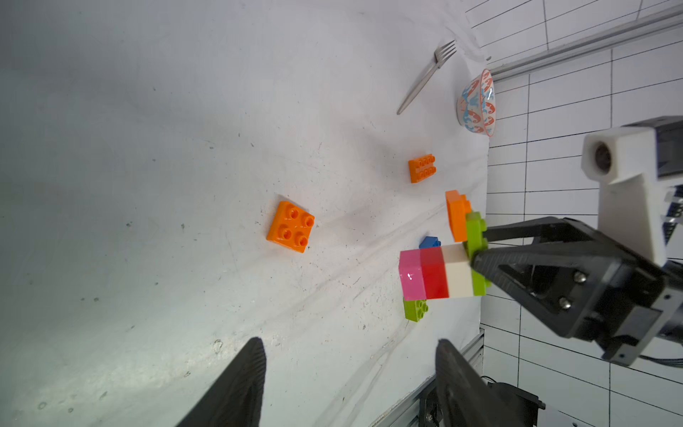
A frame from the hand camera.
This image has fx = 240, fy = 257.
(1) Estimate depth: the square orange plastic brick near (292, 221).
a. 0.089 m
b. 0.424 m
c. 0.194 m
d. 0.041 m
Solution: c
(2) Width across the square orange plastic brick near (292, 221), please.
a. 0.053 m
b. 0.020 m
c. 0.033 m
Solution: c
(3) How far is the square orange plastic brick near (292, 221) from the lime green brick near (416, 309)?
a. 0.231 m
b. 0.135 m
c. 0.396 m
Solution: a
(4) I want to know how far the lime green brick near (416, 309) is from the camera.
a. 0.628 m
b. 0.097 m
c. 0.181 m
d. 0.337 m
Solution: d
